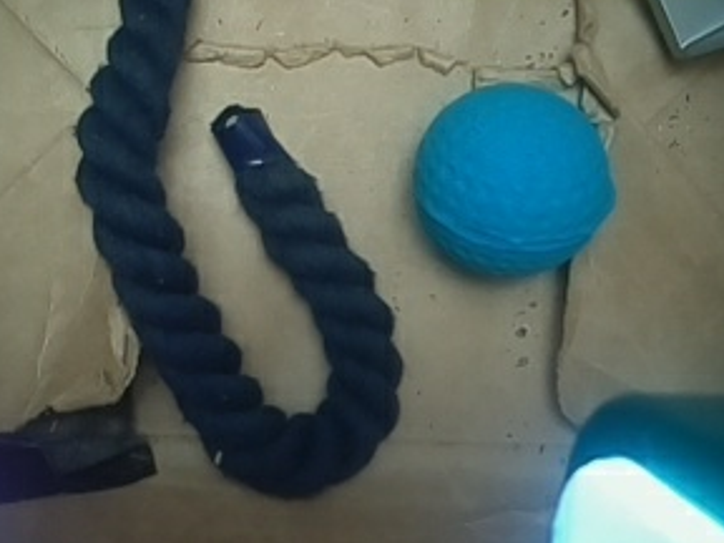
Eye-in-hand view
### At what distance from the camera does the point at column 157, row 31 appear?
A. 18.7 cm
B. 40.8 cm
A

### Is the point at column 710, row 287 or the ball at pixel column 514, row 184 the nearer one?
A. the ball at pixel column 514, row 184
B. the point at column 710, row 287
A

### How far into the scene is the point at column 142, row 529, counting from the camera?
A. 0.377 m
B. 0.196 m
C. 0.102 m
B

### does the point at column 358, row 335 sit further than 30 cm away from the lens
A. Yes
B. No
B

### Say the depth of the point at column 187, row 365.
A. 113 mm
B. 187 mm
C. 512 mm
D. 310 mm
B

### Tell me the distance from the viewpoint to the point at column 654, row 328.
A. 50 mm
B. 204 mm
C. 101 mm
B

